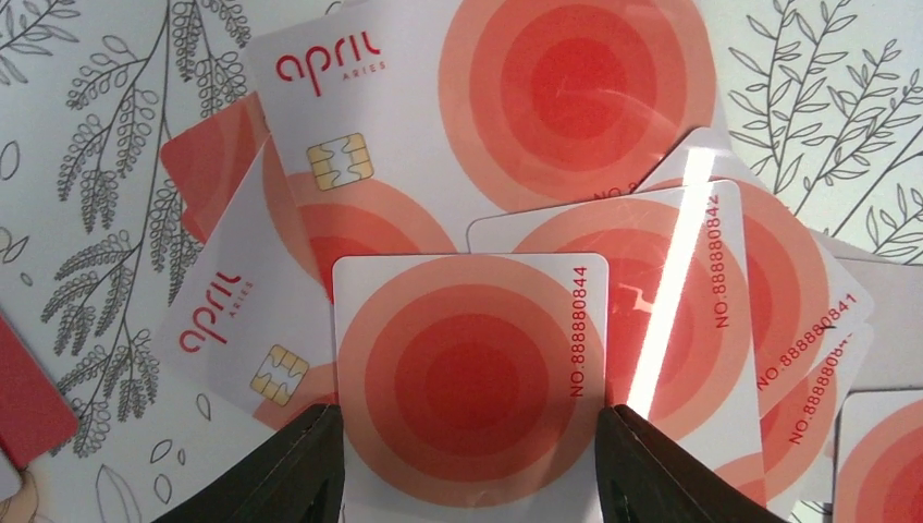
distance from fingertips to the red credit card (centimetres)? 9.3 cm.
